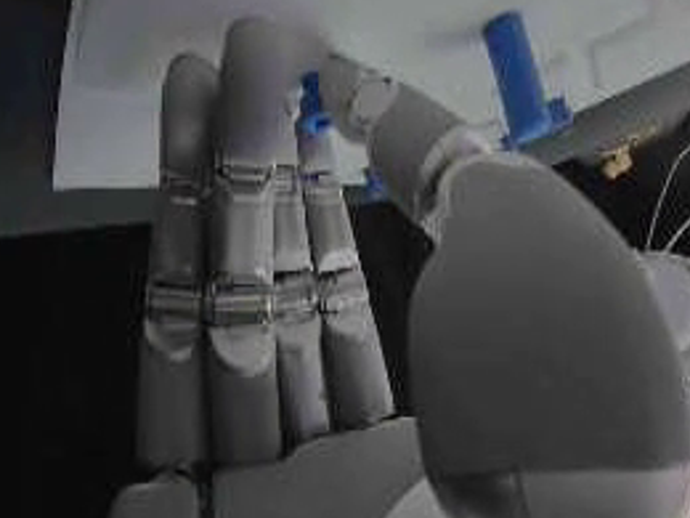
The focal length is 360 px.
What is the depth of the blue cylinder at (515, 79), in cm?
11.5
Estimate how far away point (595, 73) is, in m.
0.228
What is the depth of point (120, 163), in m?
0.142
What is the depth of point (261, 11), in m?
0.089
